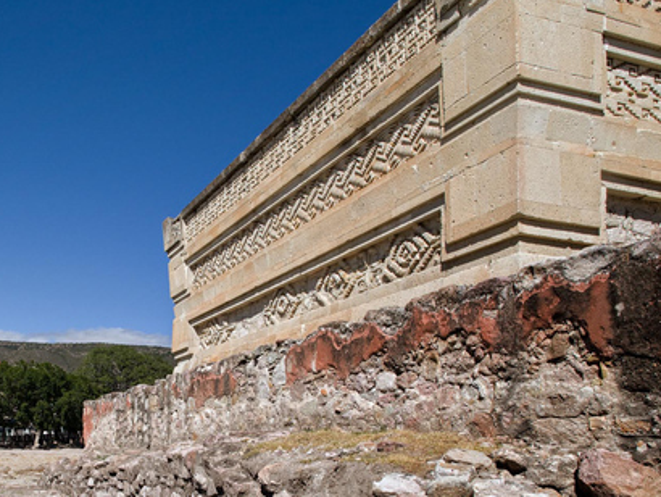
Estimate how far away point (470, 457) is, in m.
2.44
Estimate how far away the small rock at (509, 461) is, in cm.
232.8
